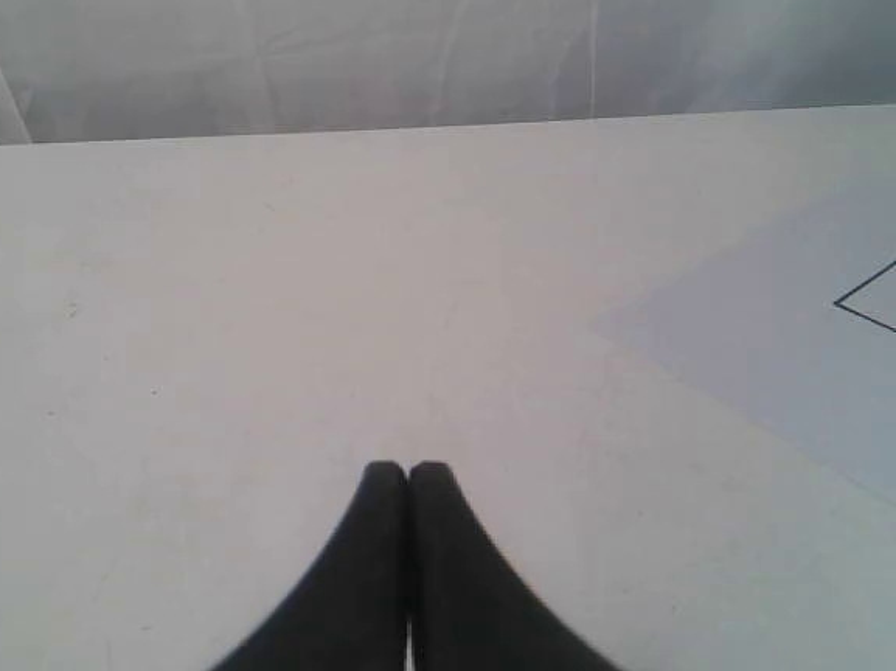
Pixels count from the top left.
the white paper sheet at pixel 780,328 sideways distance from gripper:
Right 0.208 meters.
the white paper sheet at pixel 780,328 offset from fingertips along pointing direction:
0.291 meters.
